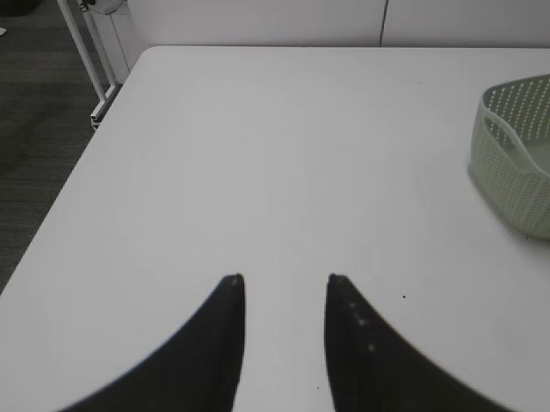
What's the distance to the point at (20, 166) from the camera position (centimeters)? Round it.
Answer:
151 centimeters from the camera.
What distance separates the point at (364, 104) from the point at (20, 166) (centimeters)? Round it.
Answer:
Just about 140 centimeters.
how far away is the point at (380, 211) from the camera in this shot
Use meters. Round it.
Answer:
Roughly 0.43 meters.
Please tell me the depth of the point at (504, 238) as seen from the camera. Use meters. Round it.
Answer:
Around 0.40 meters.
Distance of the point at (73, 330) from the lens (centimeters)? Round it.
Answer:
It's 37 centimeters away.
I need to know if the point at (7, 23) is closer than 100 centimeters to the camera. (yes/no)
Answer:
no
